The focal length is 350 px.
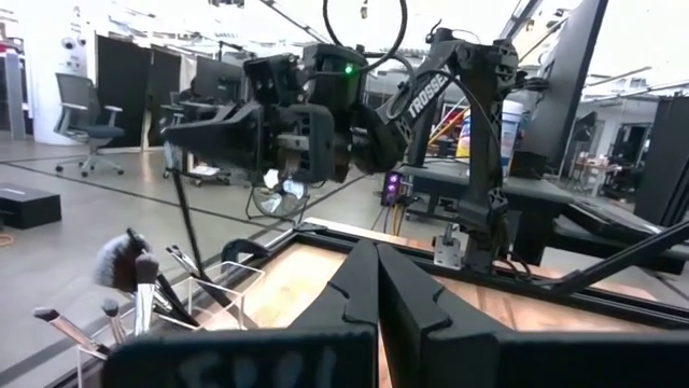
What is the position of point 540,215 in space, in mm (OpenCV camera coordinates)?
(492, 45, 883)

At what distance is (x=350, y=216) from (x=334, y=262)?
3042 mm

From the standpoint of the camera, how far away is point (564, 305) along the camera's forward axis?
0.595m

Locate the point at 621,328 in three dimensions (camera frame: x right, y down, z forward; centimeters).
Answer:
(43.5, 20.8, 54.8)

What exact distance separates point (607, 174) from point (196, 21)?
5.531 meters

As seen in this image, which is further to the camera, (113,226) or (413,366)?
(113,226)

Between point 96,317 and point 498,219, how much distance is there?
6.135 feet

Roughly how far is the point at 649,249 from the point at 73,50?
5.635m

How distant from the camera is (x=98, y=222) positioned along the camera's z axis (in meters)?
2.642

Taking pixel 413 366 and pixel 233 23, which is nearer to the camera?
pixel 413 366

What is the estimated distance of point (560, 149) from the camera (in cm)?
82.1

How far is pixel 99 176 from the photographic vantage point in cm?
370.8

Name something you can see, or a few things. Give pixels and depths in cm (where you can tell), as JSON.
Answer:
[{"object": "rack", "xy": [239, 306], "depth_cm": 38.5}, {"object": "thin brush", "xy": [187, 220]}]

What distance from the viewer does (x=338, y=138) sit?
1.286 feet

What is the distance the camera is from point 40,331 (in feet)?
4.952

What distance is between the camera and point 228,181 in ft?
13.517

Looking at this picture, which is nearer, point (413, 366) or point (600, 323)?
point (413, 366)

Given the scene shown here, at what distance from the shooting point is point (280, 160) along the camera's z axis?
312mm
